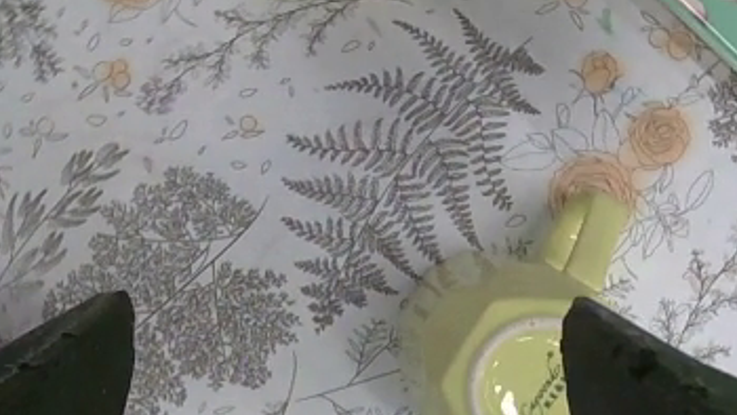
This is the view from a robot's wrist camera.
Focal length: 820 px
(1) which direction does the pale yellow-green ceramic mug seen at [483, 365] have to move sideways to be centered in the pic? Format: JSON
Solution: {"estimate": "left"}
(2) Would a 87 millimeters advance along the gripper axis leave the fingertips short of the level of the pale yellow-green ceramic mug? Format: JSON
Solution: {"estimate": false}
